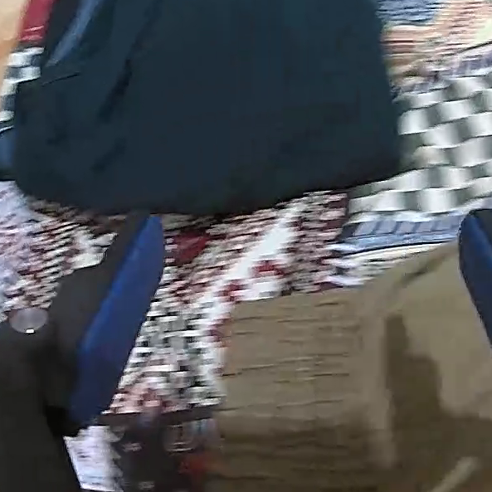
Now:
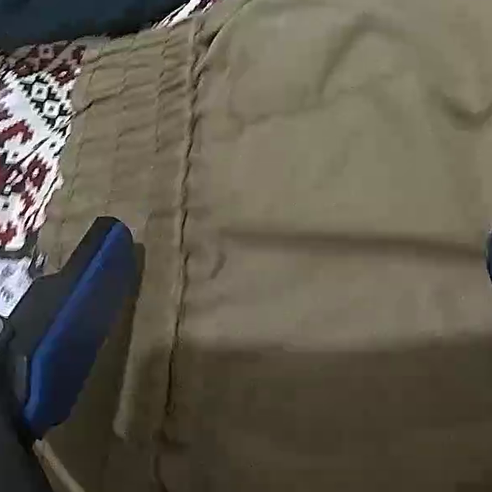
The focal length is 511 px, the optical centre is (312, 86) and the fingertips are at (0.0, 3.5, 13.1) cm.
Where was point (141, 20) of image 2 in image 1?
[230, 211]
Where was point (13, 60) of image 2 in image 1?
[86, 216]
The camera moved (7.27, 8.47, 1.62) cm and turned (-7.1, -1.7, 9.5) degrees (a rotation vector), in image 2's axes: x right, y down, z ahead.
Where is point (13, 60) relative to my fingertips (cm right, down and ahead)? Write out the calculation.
Match in image 1: (86, 216)
Lens distortion: too large to triangulate
Depth by eye ~ 29.7 cm
Right of the camera ~ -19.8 cm
Down from the camera ~ -1.8 cm
From the fingertips = (right, down, depth) - fingertips = (-19.8, -1.8, 29.7) - (0.0, 3.5, 13.1) = (-19.8, -5.3, 16.6) cm
Between the fingers? no
